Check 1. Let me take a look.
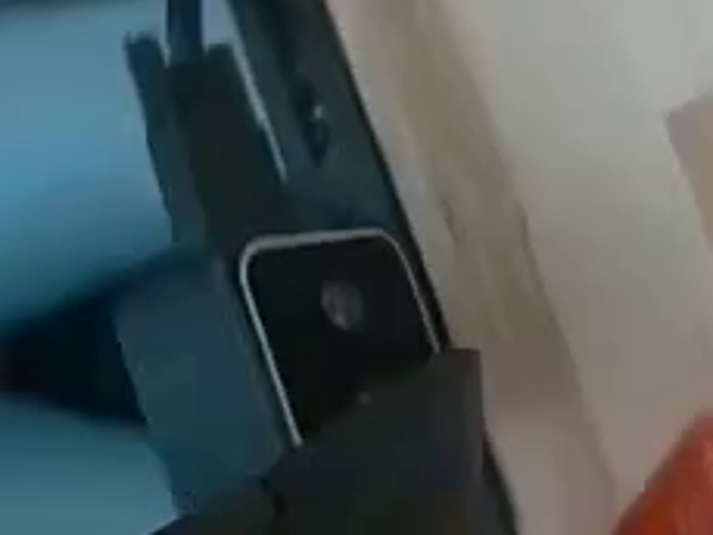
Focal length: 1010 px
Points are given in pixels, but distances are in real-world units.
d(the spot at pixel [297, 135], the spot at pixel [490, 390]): 6.5cm.
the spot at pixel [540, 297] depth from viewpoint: 19.3cm.
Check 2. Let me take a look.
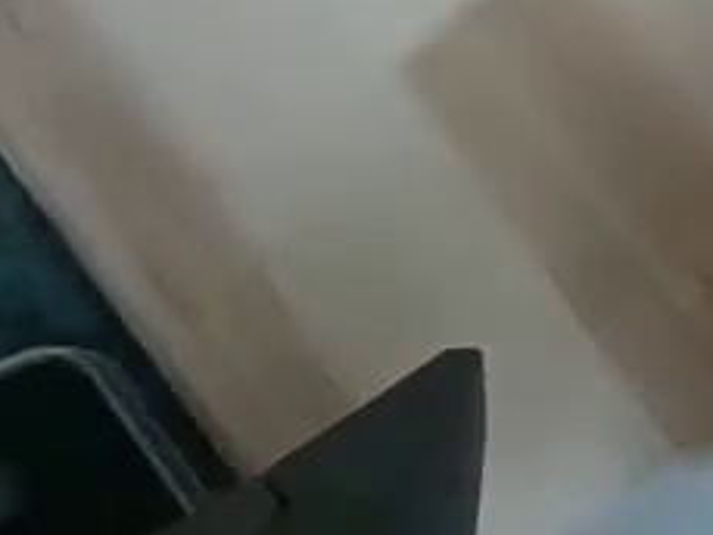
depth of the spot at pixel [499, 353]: 11.8cm.
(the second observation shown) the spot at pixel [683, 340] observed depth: 10.6cm.
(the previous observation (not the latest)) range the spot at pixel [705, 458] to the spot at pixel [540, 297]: 4.4cm.
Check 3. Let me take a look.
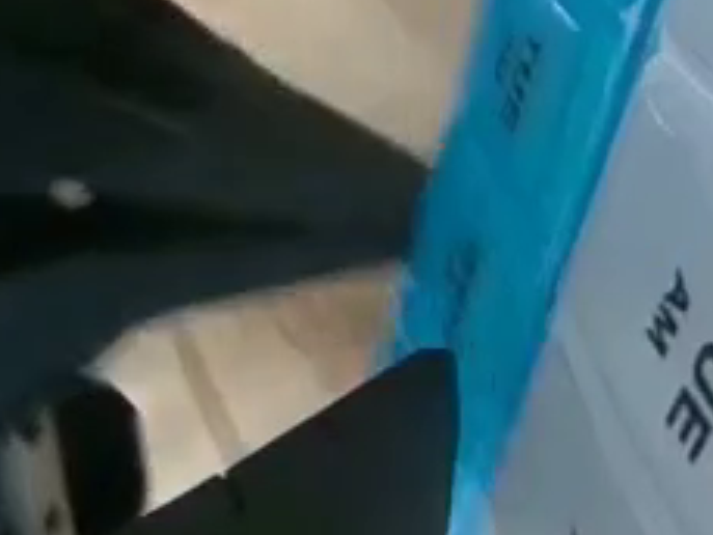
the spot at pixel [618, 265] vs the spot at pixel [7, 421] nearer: The spot at pixel [618, 265].
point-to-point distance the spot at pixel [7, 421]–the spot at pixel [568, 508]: 10.8cm.
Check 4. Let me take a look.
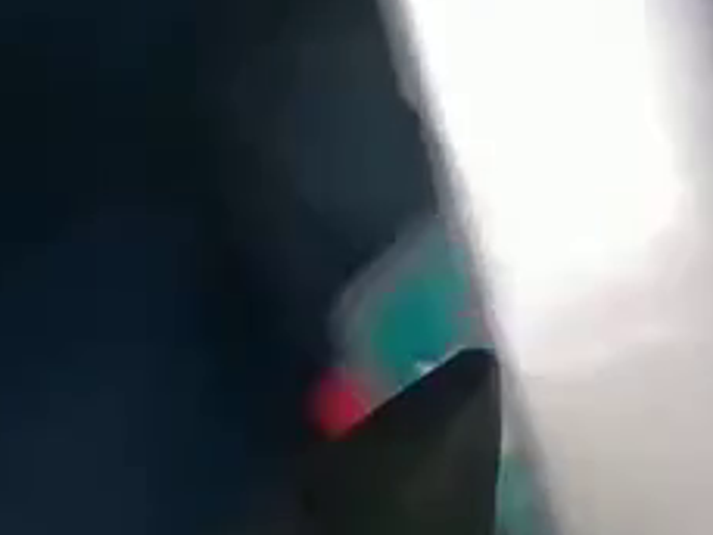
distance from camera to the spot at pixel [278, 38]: 23.9cm.
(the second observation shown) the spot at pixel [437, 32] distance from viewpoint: 11.1cm.
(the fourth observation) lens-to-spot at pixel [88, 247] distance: 21.1cm.
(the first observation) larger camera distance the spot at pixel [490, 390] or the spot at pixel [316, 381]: The spot at pixel [490, 390].
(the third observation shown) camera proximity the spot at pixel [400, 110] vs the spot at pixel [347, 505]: The spot at pixel [347, 505].
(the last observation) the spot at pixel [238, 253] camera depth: 23.5cm.
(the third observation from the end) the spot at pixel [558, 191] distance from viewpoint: 10.9cm.
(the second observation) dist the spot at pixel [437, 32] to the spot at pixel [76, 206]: 5.7cm.
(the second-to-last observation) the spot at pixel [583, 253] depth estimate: 9.9cm.
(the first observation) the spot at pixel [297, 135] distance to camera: 21.4cm.
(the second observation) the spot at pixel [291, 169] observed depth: 12.5cm.
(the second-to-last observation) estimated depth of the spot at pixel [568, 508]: 10.0cm.
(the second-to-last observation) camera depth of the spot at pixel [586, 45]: 10.0cm.
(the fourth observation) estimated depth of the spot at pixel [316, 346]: 23.0cm.
